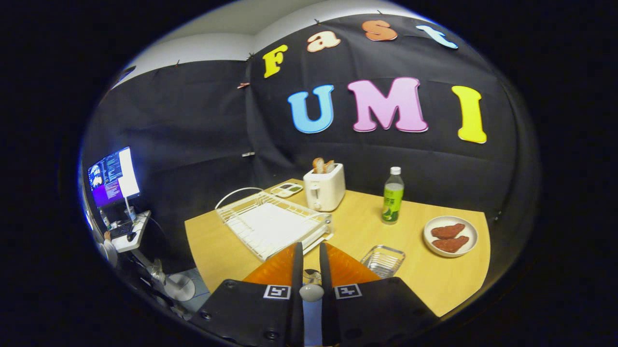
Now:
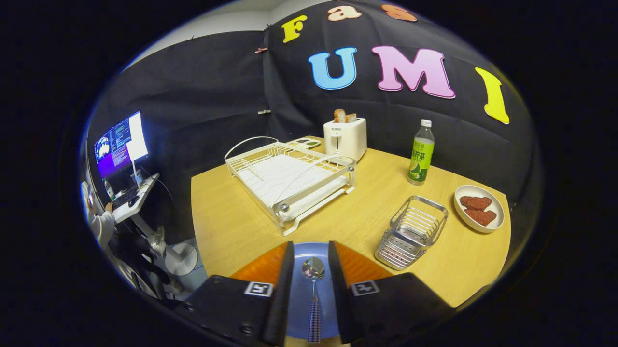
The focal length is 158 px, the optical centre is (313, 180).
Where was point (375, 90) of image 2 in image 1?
[351, 132]
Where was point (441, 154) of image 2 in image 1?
[415, 189]
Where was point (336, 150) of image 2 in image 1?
[316, 200]
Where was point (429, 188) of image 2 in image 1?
[401, 225]
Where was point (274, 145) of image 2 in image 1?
[260, 195]
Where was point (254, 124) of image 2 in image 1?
[239, 167]
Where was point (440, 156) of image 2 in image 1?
[414, 190]
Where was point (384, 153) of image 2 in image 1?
[361, 195]
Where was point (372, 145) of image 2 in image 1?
[350, 186]
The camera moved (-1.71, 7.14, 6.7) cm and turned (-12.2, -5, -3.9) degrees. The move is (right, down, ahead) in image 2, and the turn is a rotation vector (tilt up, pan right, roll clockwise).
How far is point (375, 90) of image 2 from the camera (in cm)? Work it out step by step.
Same point in image 1: (351, 132)
Lens distortion: too large to triangulate
Depth ≈ 55.3 cm
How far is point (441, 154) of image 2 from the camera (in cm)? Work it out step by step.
Same point in image 1: (415, 189)
Lens distortion: too large to triangulate
Depth ≈ 49.5 cm
